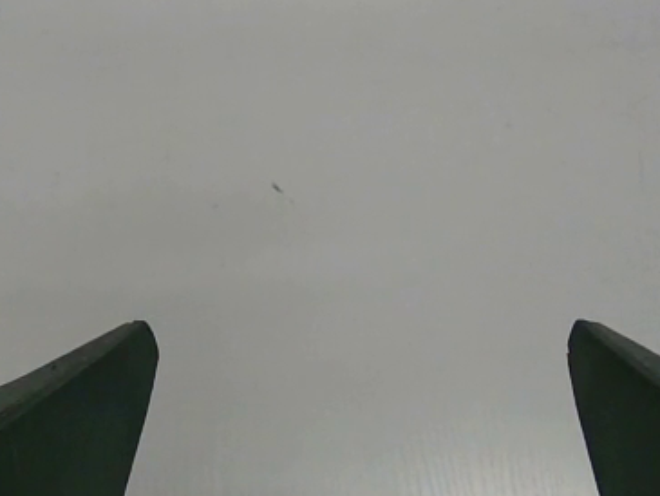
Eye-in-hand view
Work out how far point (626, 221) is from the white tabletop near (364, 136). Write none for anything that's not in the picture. 0.150 m.
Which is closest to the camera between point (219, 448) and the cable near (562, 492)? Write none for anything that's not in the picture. none
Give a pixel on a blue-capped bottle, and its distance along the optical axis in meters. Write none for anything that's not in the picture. none
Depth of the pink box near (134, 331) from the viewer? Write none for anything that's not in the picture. none
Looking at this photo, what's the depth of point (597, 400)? 0.130 m.
